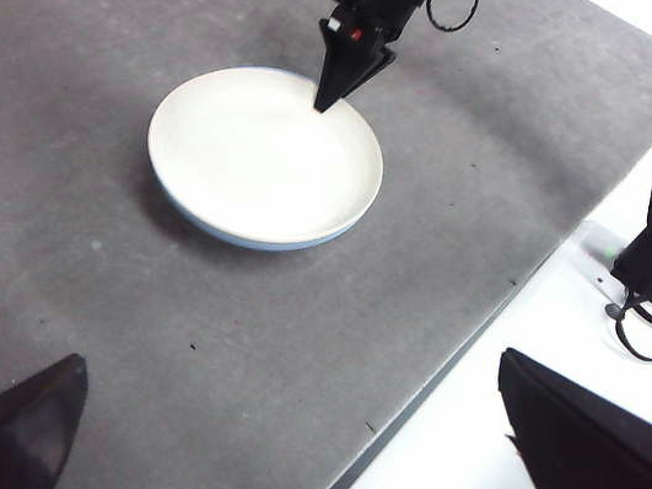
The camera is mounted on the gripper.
Width across the white plate, please. I need it in centimeters.
=> 21.3 cm
